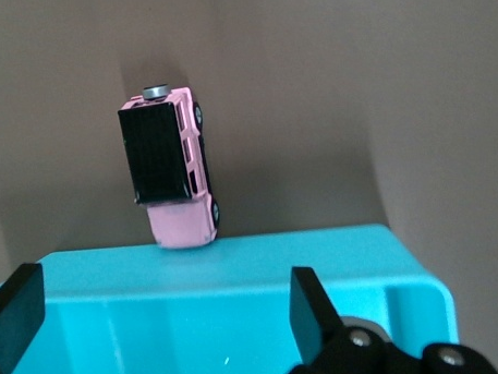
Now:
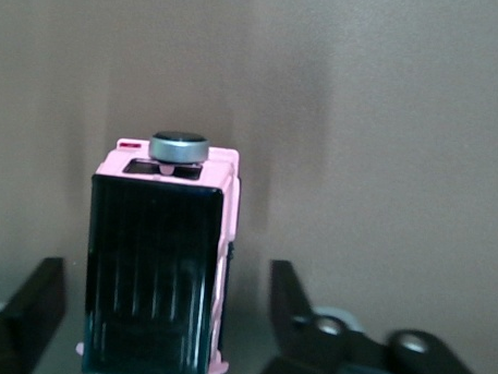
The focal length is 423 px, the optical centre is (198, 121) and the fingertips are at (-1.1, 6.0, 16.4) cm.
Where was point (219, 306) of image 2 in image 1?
[196, 162]
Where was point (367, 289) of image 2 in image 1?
[278, 143]
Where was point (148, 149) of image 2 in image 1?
[143, 97]
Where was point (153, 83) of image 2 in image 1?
[141, 66]
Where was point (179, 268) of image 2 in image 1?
[164, 142]
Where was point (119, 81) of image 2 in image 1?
[125, 70]
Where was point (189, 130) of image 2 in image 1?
[161, 83]
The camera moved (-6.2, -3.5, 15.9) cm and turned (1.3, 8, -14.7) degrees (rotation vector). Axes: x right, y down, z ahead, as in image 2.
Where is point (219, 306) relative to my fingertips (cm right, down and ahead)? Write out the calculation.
Match in image 1: (196, 162)
Lens distortion: small
With the camera's turn undone = (196, 162) rotated by (-1.3, -8, 14.7) degrees = (125, 163)
Shift in y = 163 − 306 = -143 px
Pixels from centre = 163 − 121 = 42 px
Depth = (focal length × move down − pixels from centre × move ahead) ÷ shift = (423 × (-3.5) − 42 × 15.9) ÷ (-143) = (-1480.5 − 667.8) ÷ (-143) = -2148.3 ÷ (-143) = 15.0 cm
Right of the camera = (x − centre x) × depth ÷ focal length = (219 − 198) × 15.0 ÷ 423 = 0.7 cm
Down from the camera = (y − centre y) × depth ÷ focal length = (306 − 121) × 15.0 ÷ 423 = 6.6 cm
Offset = (right, down, depth) − fingertips = (0.7, 6.6, 15.0) − (-1.1, 6.0, 16.4) = (1.8, 0.6, -1.4) cm
Between the fingers? yes
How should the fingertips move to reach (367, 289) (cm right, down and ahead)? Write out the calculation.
Match in image 1: (278, 143)
Lens distortion: small
With the camera's turn undone = (278, 143) rotated by (-1.3, -8, 14.7) degrees = (209, 164)
Shift in x = 209 − 367 = -158 px
Pixels from centre = 209 − 198 = 11 px
Depth = (focal length × move right − pixels from centre × move ahead) ÷ shift = (423 × (-6.2) − 11 × 15.9) ÷ (-158) = (-2622.6 − 174.9) ÷ (-158) = -2797.5 ÷ (-158) = 17.7 cm
Right of the camera = (x − centre x) × depth ÷ focal length = (367 − 198) × 17.7 ÷ 423 = 7.1 cm
Down from the camera = (y − centre y) × depth ÷ focal length = (289 − 121) × 17.7 ÷ 423 = 7.0 cm
Offset = (right, down, depth) − fingertips = (7.1, 7.0, 17.7) − (-1.1, 6.0, 16.4) = (8.2, 1.0, 1.3) cm
Between the fingers? no
